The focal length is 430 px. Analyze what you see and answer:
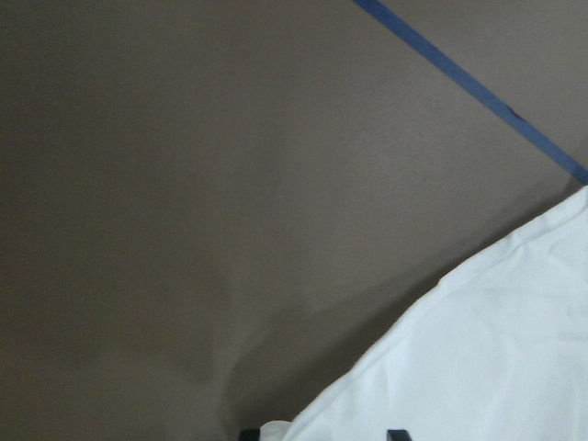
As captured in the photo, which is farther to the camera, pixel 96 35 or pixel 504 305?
pixel 504 305

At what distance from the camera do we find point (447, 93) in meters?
0.234

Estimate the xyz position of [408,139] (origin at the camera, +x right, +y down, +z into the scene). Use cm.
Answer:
(5.9, -4.4, 22.3)

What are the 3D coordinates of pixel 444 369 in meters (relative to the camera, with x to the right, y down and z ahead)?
(0.075, 0.073, 0.214)

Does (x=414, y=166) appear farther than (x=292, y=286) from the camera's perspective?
Yes

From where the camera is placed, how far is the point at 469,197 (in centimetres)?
23.3

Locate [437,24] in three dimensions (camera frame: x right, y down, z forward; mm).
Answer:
(79, -109, 234)

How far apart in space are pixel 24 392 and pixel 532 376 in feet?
0.802

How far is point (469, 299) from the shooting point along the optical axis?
8.75 inches

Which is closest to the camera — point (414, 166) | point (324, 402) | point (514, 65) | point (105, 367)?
point (105, 367)

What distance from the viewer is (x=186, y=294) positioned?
0.184 metres

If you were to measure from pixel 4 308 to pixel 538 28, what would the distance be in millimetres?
315

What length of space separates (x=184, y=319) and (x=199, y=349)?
0.015 meters

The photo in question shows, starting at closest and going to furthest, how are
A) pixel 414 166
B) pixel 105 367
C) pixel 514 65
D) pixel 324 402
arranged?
pixel 105 367 → pixel 324 402 → pixel 414 166 → pixel 514 65

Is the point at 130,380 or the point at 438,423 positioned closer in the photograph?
the point at 130,380

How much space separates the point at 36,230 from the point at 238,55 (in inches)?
4.49

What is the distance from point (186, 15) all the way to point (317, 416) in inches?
7.45

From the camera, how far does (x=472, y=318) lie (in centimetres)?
22.2

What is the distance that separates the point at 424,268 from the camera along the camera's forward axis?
22.1 centimetres

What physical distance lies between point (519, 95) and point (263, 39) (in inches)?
6.08

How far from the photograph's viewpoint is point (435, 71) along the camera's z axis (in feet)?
0.761

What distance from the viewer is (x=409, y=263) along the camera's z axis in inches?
8.60

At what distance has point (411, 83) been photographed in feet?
0.742
